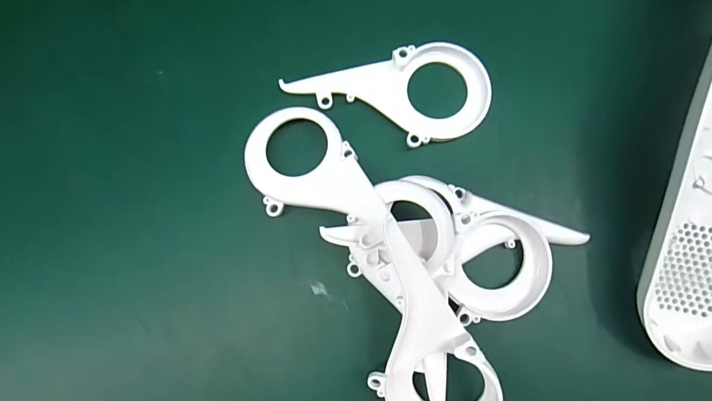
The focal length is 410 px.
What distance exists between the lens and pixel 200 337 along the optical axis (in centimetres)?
60.6

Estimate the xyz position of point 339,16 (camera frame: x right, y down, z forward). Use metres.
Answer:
(-0.019, -0.214, 0.477)

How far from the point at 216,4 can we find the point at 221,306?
41.4 centimetres

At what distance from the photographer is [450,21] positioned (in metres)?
0.481

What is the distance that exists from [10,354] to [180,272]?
20.1 cm

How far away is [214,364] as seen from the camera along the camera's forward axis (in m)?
0.602

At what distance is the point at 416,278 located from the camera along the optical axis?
0.510 ft

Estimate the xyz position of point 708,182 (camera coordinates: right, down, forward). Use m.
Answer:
(0.143, -0.007, 0.167)

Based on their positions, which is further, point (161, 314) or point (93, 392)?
point (161, 314)

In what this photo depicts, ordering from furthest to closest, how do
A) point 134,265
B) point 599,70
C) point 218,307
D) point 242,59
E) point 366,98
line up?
point 218,307
point 134,265
point 242,59
point 599,70
point 366,98

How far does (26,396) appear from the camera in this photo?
1.433ft

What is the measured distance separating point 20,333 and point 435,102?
50.9 cm

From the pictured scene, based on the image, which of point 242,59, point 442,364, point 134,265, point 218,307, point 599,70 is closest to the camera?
point 442,364

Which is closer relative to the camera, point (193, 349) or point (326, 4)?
point (326, 4)

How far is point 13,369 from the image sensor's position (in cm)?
42.8

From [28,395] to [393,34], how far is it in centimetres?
56.8

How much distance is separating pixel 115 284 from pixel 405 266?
0.503 metres

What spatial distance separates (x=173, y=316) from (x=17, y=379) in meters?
0.178

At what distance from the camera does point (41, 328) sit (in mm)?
463

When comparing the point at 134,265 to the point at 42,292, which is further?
the point at 134,265

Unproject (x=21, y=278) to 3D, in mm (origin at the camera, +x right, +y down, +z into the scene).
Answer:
(-360, 84, 444)

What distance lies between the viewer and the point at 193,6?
40.9 cm

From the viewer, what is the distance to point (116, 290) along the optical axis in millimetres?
529
